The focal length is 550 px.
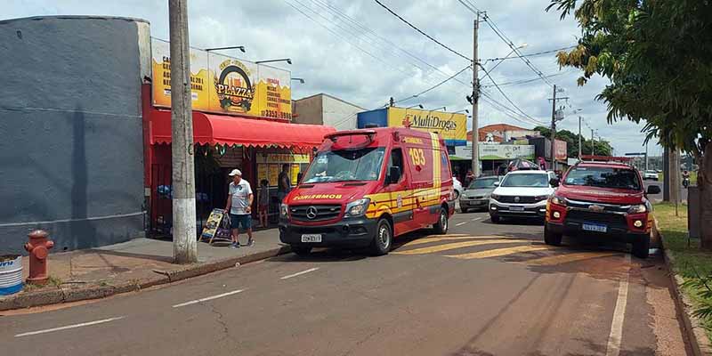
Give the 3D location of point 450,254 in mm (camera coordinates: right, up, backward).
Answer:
(1859, -1492, -10695)

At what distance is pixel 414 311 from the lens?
658 centimetres

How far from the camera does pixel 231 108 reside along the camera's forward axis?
15750mm

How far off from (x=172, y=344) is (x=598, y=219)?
334 inches

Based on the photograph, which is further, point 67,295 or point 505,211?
point 505,211

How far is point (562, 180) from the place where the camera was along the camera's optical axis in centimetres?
1250

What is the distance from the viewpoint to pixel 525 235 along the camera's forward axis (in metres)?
13.7

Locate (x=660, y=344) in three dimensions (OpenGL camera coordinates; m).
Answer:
(3.04, -1.66, -5.44)

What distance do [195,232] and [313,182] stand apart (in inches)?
102

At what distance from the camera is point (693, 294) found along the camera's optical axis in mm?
6863

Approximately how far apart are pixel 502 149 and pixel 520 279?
38274 mm

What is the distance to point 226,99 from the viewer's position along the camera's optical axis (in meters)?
15.6

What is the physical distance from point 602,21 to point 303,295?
26.9 feet

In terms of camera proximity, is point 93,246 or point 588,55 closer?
point 93,246

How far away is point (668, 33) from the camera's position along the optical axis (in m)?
5.57

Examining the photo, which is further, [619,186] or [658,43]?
[619,186]

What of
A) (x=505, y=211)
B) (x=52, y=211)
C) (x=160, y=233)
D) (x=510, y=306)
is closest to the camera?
(x=510, y=306)

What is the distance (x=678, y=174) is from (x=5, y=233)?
22.3 meters

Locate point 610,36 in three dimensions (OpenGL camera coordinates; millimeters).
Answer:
(5321, 2963, -11383)

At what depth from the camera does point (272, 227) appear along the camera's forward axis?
51.6ft

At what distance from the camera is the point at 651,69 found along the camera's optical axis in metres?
6.07

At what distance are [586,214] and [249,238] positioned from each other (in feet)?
23.2

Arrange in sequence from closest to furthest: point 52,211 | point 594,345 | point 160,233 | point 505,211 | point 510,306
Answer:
point 594,345, point 510,306, point 52,211, point 160,233, point 505,211
